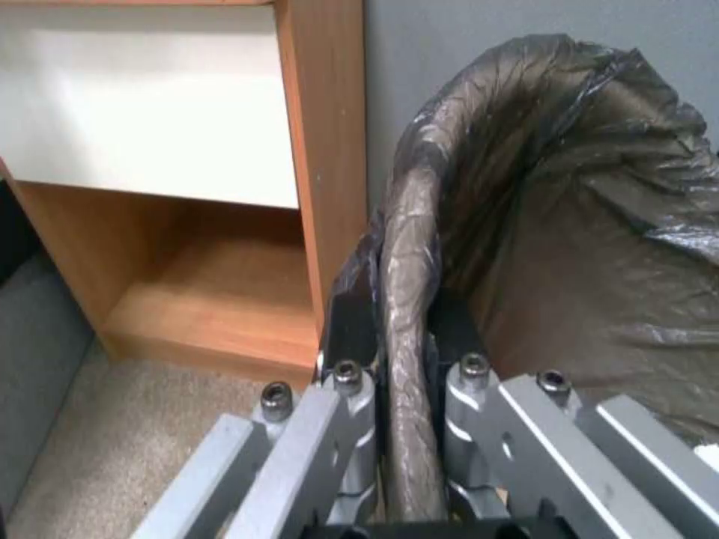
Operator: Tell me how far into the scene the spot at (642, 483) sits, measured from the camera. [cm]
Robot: about 7.3 cm
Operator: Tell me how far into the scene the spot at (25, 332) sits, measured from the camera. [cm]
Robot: about 45.7 cm
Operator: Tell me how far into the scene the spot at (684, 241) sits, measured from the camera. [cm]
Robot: about 18.4 cm
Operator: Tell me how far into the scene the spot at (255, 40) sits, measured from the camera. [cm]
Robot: about 26.4 cm
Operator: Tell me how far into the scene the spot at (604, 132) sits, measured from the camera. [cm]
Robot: about 16.7 cm
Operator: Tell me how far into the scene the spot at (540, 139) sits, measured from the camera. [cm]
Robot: about 16.7 cm
